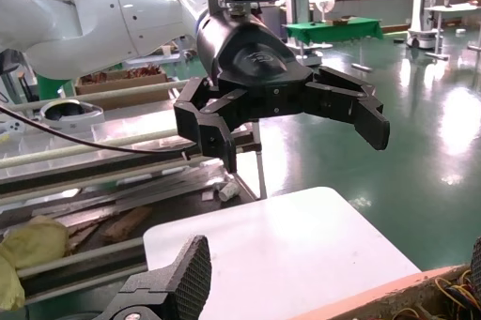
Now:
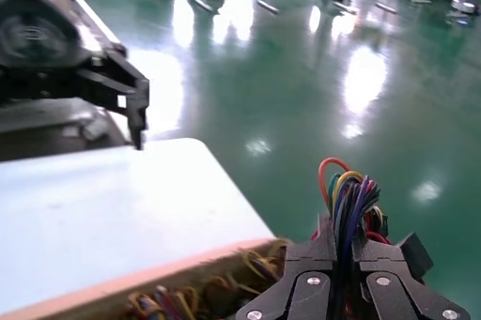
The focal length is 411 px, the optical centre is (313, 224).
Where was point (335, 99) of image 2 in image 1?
[435, 142]
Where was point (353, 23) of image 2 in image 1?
[444, 69]
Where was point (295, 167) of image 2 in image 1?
[410, 212]
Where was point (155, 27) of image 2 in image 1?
hidden
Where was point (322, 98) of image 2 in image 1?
[427, 142]
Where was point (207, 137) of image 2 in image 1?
hidden
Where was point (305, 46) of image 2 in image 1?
[400, 97]
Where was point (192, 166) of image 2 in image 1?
[326, 212]
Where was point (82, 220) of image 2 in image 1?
[235, 269]
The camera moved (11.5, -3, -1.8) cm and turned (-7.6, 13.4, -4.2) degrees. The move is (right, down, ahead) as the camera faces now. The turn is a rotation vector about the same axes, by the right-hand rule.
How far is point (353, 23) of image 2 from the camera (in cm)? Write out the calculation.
In image 1: (444, 69)
Lens distortion: small
Without the rotation = (444, 69) rotated by (7.6, -13.4, 4.2) degrees = (361, 19)
Shift in x = 361 - 353 = 8 px, too small to triangulate
Depth by eye ≈ 491.9 cm
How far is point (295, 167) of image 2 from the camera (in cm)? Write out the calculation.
In image 1: (410, 212)
Lens distortion: small
Without the rotation = (410, 212) rotated by (7.6, -13.4, 4.2) degrees = (315, 161)
Shift in x = 315 - 295 = 20 px
Pixels from centre = 315 - 313 = 2 px
Depth = (focal length * move right - pixels from centre * move ahead) / shift = (411 * 11.5 - 2 * (-1.8)) / 20 = (4726.5 - (-3.6)) / 20 = 4730.1 / 20 = 236.5 cm
